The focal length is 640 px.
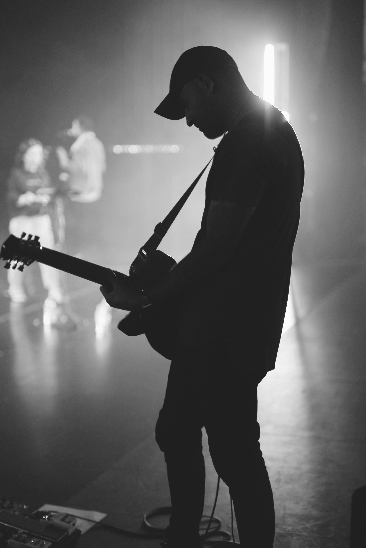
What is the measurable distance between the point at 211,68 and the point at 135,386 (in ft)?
7.84

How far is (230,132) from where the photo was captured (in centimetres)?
152

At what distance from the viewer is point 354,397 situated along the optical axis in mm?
3415

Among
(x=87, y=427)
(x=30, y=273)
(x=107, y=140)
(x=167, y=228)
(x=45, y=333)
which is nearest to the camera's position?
(x=167, y=228)

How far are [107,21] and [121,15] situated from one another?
10.6 inches

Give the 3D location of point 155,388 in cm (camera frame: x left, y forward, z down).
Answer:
(16, 360, 65)

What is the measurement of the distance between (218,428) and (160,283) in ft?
1.30

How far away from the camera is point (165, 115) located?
173cm

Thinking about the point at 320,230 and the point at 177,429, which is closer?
the point at 177,429

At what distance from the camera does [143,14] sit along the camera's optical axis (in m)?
7.99

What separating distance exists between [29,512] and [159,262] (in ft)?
3.43

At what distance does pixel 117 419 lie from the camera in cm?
312

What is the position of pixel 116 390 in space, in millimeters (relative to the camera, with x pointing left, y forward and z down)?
(377, 3573, 659)

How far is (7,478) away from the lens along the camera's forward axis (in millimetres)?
2502

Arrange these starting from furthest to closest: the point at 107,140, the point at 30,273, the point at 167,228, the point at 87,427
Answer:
the point at 107,140 → the point at 30,273 → the point at 87,427 → the point at 167,228

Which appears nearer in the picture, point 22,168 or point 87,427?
point 87,427

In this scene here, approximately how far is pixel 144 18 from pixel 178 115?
6.96 m

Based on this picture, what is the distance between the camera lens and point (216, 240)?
1.49 metres

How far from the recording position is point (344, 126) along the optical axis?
9.40 m

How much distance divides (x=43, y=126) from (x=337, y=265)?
4.02 meters

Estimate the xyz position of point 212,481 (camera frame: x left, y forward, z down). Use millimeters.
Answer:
(-116, 2449, 806)

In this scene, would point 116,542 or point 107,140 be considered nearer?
point 116,542

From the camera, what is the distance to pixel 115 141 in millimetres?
9162
